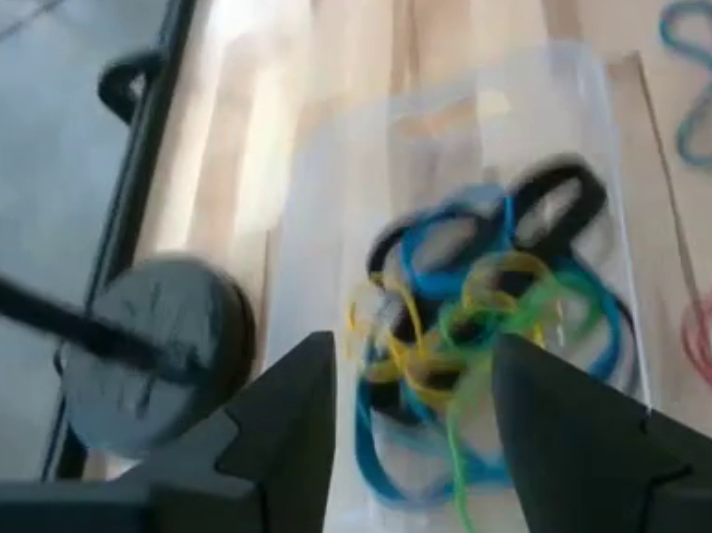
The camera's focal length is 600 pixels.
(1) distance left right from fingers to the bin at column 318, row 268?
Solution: Left: 36 mm
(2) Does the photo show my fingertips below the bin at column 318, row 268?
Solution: Yes
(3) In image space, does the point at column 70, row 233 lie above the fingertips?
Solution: Yes
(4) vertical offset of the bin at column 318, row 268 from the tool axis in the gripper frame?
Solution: Down: 72 mm
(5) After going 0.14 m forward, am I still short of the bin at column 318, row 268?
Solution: Yes
